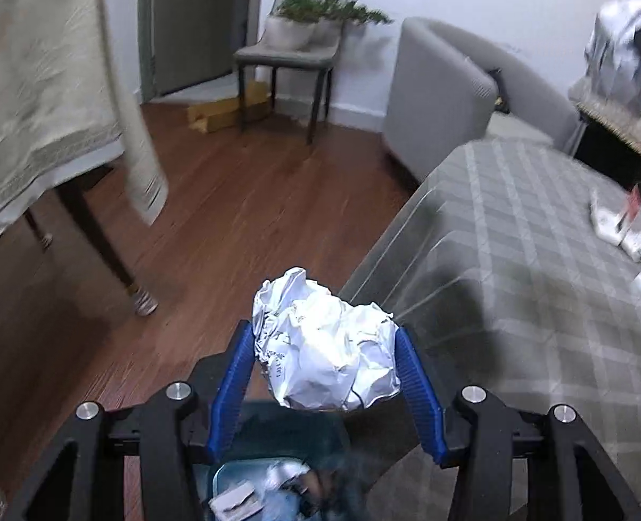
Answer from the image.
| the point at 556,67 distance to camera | 113 centimeters. |
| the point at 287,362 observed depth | 11 centimeters. |
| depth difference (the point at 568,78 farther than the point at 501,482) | 110 centimeters. |
